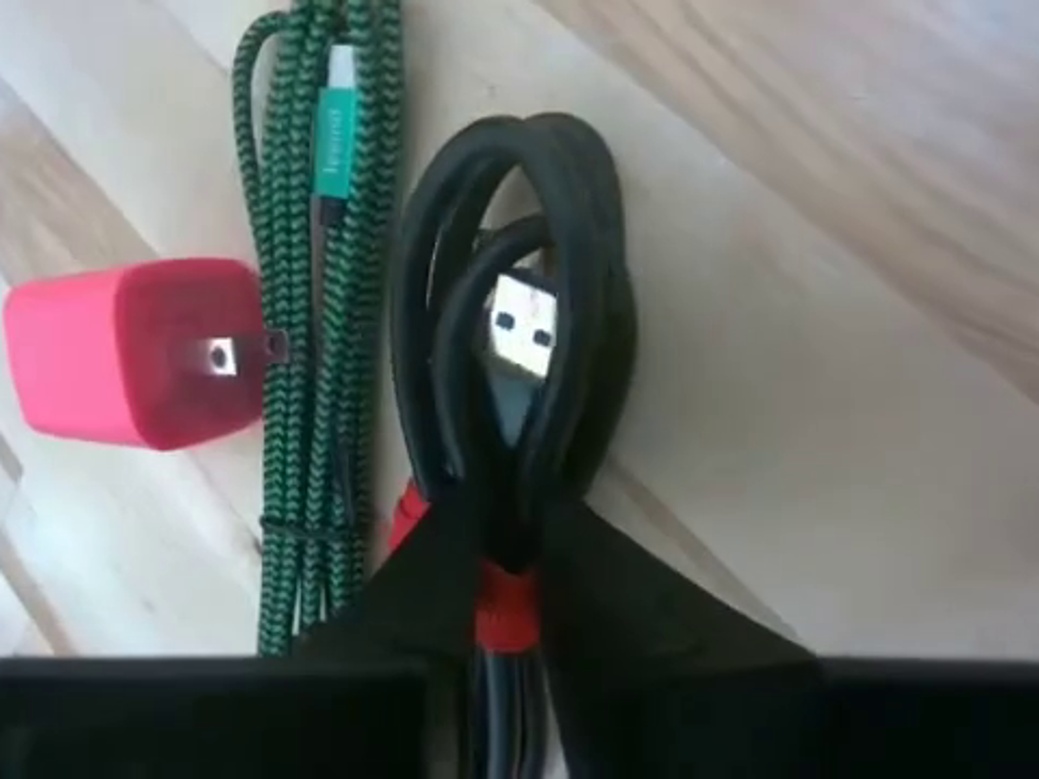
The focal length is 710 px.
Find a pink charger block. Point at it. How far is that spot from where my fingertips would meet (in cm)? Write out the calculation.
Where the fingertips would meet: pixel (505, 512), depth: about 10.9 cm
Pink charger block: pixel (154, 397), depth: about 11.9 cm
Ahead = object depth - fingertip depth = 11.9 - 10.9 = 1.0 cm
Right of the fingertips: about -5.8 cm
Down from the fingertips: about -1.8 cm
Total distance = sqrt(ahead^2 + right^2 + down^2) = sqrt(1.0^2 + (-5.8)^2 + (-1.8)^2) = 6.2 cm
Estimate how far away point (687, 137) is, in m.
0.080
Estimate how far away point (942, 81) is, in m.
0.067
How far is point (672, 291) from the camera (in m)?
0.083
